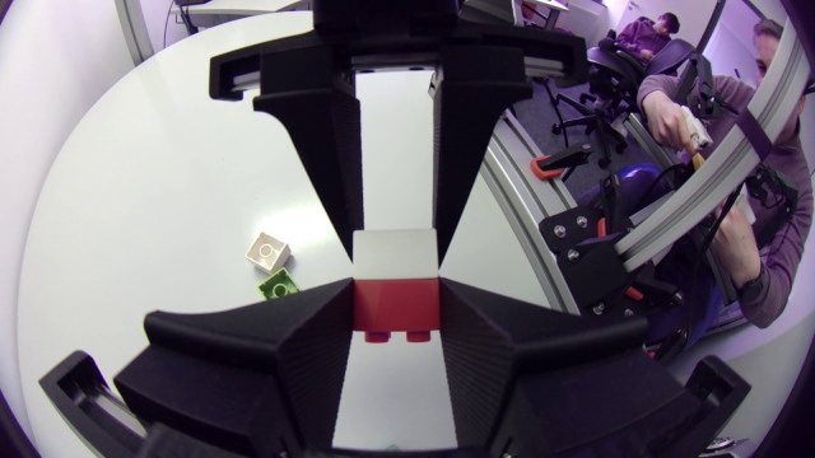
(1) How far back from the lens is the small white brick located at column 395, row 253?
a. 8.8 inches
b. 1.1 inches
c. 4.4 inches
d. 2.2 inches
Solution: c.
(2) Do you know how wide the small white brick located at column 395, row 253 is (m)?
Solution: 0.018 meters
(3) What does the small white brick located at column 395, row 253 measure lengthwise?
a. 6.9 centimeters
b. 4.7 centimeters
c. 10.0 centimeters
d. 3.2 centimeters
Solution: d.
